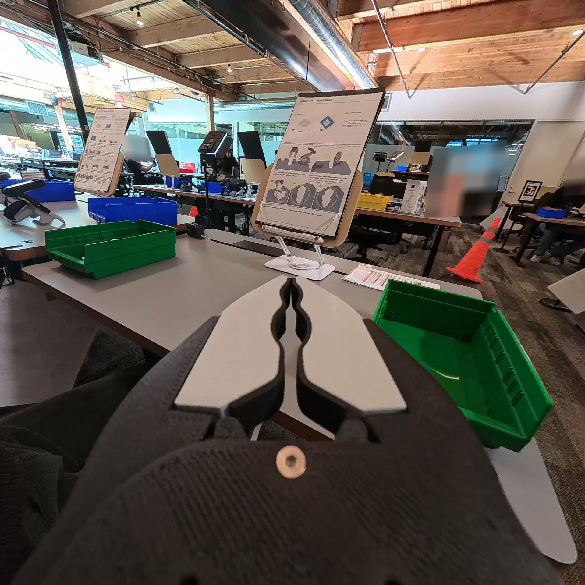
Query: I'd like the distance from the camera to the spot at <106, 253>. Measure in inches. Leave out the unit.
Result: 26.6
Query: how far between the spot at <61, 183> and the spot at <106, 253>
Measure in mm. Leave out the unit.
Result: 1257
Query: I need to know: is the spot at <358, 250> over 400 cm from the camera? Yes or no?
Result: no
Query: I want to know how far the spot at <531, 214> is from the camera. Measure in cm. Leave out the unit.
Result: 347.6
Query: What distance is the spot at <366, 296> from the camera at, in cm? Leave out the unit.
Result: 71.9
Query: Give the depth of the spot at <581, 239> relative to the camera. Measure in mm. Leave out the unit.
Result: 3371
